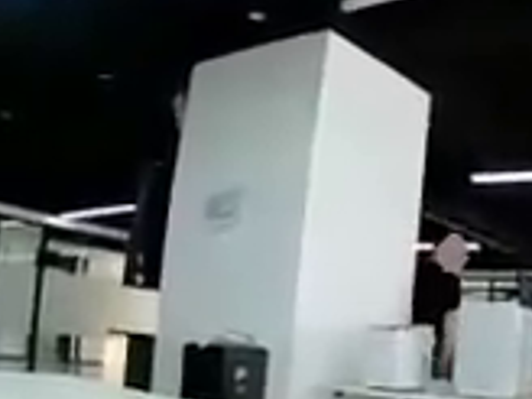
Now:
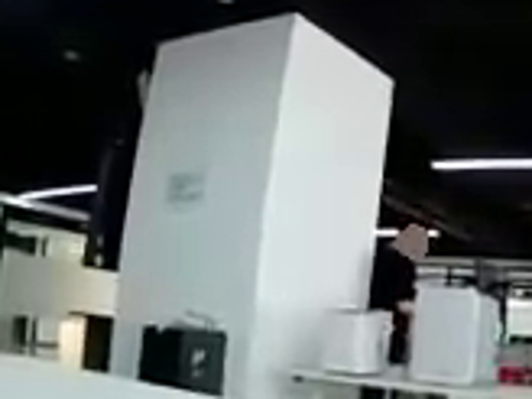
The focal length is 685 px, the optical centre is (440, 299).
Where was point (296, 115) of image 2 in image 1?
[333, 132]
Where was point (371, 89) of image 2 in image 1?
[408, 104]
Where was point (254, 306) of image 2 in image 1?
[295, 322]
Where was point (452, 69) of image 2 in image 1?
[488, 82]
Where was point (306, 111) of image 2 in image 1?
[343, 128]
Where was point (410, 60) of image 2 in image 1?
[446, 73]
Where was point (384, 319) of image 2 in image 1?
[426, 334]
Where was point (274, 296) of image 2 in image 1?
[314, 312]
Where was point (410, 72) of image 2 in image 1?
[446, 86]
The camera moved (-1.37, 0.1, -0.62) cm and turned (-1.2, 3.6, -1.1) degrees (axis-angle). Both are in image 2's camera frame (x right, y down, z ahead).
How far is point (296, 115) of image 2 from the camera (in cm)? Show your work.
Match in image 1: (333, 132)
Lens distortion: too large to triangulate
Estimated depth: about 354.2 cm
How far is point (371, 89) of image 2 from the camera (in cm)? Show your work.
Match in image 1: (408, 104)
Lens distortion: too large to triangulate
Estimated depth: about 420.9 cm
